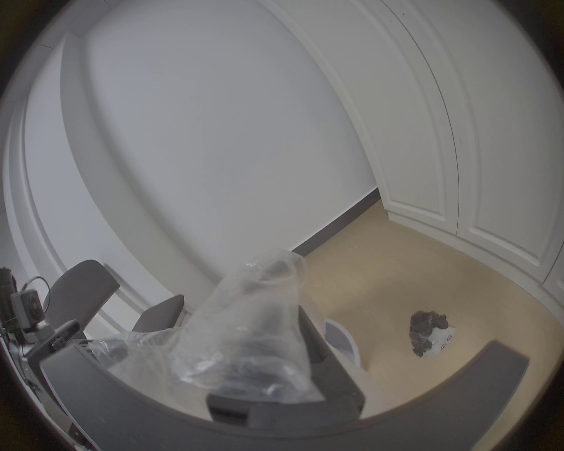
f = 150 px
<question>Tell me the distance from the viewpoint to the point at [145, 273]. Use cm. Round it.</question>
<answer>47 cm</answer>
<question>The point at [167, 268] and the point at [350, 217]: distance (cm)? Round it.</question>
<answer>105 cm</answer>
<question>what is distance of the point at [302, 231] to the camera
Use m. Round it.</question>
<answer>0.88 m</answer>
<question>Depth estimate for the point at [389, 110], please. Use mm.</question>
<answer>355 mm</answer>
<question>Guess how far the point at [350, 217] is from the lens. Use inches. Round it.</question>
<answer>36 in</answer>
